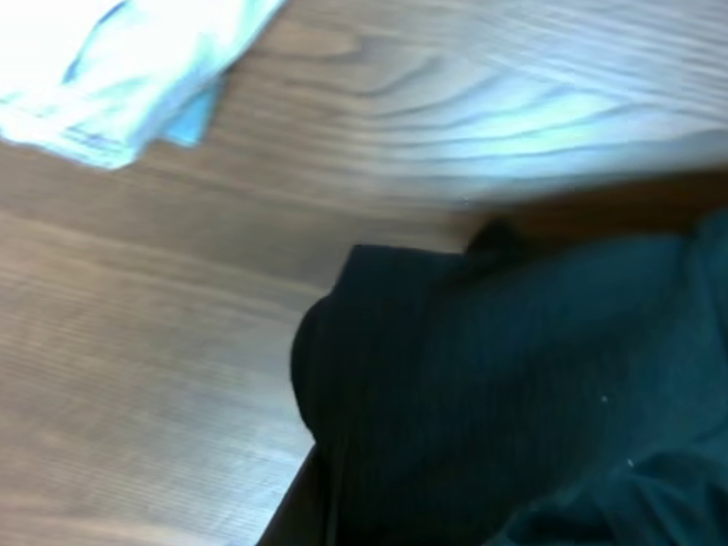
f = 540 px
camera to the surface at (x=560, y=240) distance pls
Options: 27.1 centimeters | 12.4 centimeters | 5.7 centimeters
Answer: 27.1 centimeters
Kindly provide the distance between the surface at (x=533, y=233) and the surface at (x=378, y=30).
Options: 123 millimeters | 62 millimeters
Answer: 123 millimeters
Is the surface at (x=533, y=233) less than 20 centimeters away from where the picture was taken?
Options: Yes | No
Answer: No
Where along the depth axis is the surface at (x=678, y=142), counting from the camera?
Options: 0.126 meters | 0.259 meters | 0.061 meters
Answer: 0.259 meters
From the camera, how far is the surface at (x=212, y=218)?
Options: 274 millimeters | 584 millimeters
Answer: 274 millimeters
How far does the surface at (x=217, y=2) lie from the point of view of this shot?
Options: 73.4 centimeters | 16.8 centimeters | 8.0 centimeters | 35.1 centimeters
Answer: 16.8 centimeters
